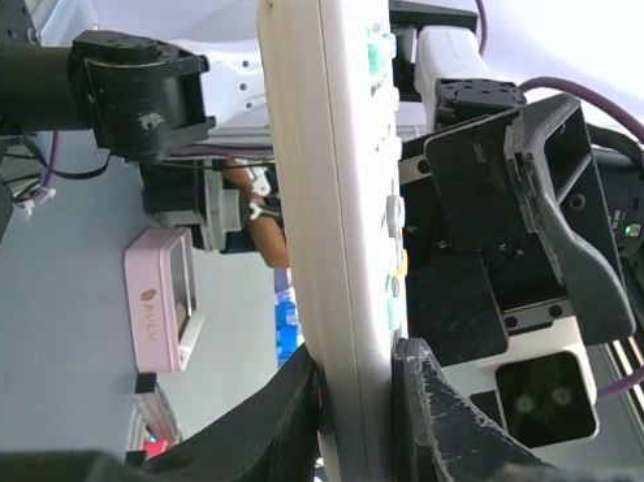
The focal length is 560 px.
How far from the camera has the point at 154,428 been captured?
0.852 metres

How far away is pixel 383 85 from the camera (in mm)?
104

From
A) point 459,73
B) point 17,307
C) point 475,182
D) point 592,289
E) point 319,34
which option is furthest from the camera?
point 17,307

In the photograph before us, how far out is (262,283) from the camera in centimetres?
330.3

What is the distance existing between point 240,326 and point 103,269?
7.781ft

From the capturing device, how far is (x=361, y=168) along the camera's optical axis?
0.320ft

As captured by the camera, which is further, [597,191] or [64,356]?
[64,356]

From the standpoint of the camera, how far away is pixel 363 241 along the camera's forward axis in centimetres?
10.3

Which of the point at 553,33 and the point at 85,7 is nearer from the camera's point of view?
the point at 85,7

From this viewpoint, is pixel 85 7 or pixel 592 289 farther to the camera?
pixel 85 7

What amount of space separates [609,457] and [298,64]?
136.19 inches

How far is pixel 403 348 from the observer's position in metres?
0.124

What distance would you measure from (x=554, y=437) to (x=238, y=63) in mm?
361

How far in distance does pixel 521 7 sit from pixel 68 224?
24.39 inches

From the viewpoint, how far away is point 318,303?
4.27 inches

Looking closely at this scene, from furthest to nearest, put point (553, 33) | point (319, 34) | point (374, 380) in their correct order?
point (553, 33), point (374, 380), point (319, 34)

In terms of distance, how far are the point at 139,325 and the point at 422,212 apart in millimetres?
635

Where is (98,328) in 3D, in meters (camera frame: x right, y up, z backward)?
(-0.249, -0.099, -0.665)

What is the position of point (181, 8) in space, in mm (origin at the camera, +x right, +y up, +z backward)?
(-169, 285, -716)

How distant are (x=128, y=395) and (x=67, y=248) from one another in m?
0.261

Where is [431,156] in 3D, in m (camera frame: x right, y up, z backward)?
(0.043, 0.033, -0.215)

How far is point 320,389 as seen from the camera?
0.388 feet

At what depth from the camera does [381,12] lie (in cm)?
10.4
